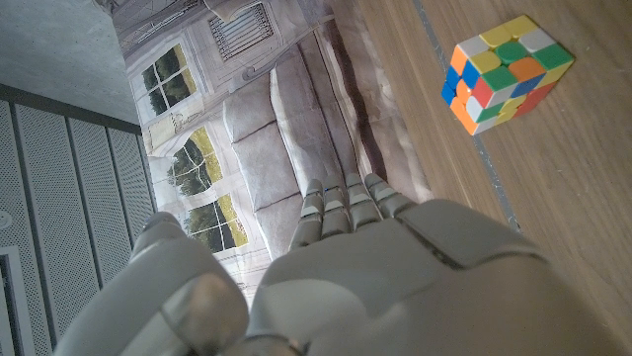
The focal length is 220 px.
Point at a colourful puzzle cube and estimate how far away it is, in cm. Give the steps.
Position in the image: (510, 63)
Endpoints: (488, 31), (524, 113)
Apparent size = sqrt((524 - 488)^2 + (113 - 31)^2) = 90 px
Real size: about 7.2 cm
Distance = focal length * real size / apparent size = 220 * 7.2 / 90 = 17.6 cm
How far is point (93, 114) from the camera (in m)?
1.315
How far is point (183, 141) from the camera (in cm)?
67.3
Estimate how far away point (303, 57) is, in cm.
58.5
